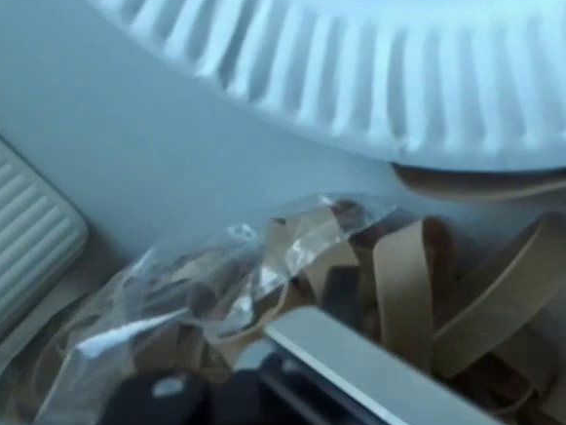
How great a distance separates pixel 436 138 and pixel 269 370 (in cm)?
6.3

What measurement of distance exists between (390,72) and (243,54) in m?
0.039

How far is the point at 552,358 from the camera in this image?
0.182 m

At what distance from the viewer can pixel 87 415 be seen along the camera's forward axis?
23.4 cm

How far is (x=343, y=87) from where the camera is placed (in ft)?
0.534

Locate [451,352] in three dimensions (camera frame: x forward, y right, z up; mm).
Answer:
(170, 41, -34)

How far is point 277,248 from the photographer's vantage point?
20.0cm

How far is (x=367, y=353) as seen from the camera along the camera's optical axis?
0.355 feet

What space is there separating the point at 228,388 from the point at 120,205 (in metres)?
0.194

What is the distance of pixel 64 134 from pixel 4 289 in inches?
2.66

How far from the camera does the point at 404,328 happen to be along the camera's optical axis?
16.5 centimetres

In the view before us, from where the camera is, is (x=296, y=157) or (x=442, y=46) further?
(x=296, y=157)

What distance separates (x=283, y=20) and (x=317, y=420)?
0.325ft

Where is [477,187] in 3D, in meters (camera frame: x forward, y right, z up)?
(0.155, 0.043, 0.006)

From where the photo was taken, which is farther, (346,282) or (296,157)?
(296,157)

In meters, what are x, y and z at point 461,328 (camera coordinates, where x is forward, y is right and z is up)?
(0.168, 0.043, -0.028)

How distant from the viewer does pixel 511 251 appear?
16.7 centimetres

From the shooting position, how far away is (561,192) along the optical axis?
15.6 cm

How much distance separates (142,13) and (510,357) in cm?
12.4

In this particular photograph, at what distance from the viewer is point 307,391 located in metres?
0.107

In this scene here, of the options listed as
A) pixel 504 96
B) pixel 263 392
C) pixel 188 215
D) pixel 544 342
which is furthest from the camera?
pixel 188 215

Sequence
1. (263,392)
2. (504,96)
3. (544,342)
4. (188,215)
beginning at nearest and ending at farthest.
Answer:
(263,392) → (504,96) → (544,342) → (188,215)

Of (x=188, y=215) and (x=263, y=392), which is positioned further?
(x=188, y=215)
